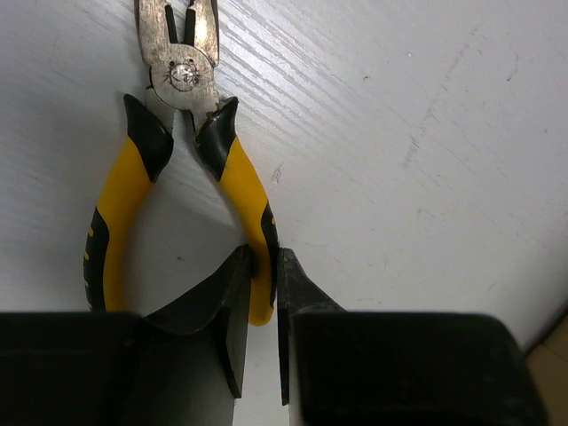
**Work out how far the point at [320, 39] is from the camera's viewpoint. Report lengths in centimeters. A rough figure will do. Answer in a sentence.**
Along the camera's viewing axis, the point at [320, 39] is 13 centimeters out.

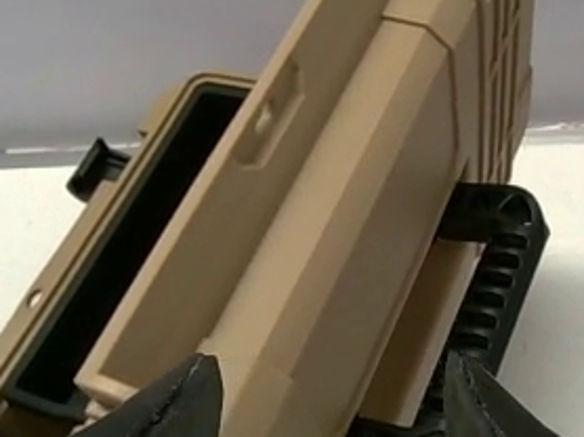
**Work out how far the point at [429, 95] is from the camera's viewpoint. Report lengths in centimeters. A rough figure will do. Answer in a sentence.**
Along the camera's viewing axis, the point at [429, 95] is 32 centimeters out.

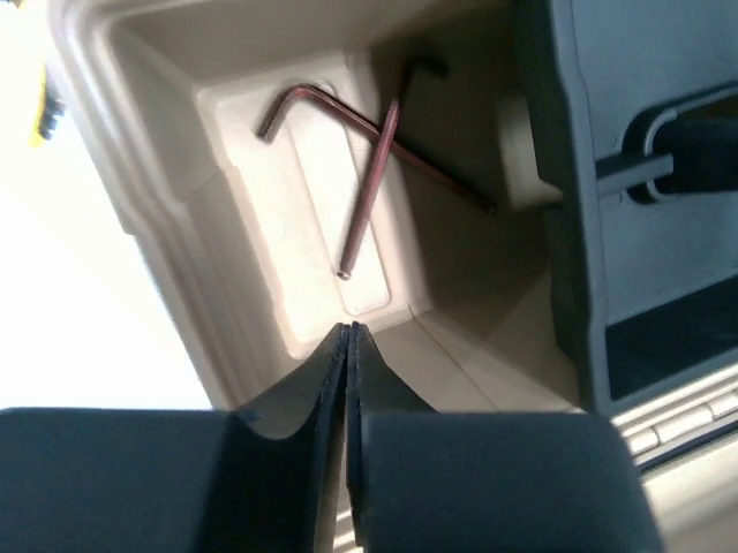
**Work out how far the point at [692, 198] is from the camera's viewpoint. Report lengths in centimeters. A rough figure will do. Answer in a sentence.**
Along the camera's viewing axis, the point at [692, 198] is 24 centimeters out.

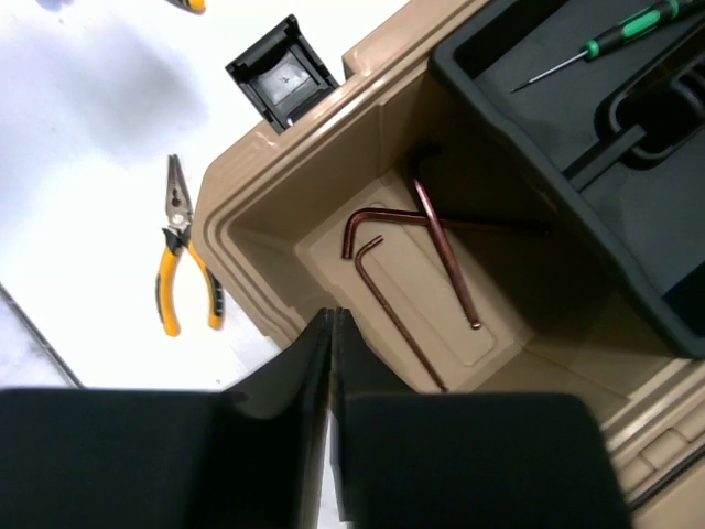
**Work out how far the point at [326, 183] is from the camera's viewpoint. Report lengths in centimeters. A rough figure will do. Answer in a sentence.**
Along the camera's viewing axis, the point at [326, 183] is 29 centimeters out.

